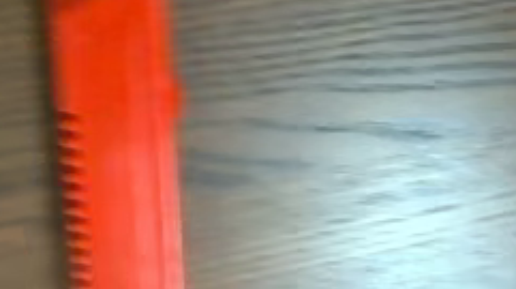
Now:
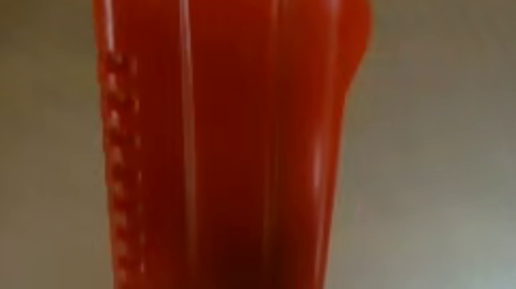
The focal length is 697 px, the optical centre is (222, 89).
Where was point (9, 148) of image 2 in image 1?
out of view
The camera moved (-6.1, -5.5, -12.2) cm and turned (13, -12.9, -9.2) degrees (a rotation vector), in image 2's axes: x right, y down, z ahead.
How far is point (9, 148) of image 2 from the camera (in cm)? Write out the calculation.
Match in image 1: out of view, so can't triangulate
Estimated depth ≈ 27.8 cm
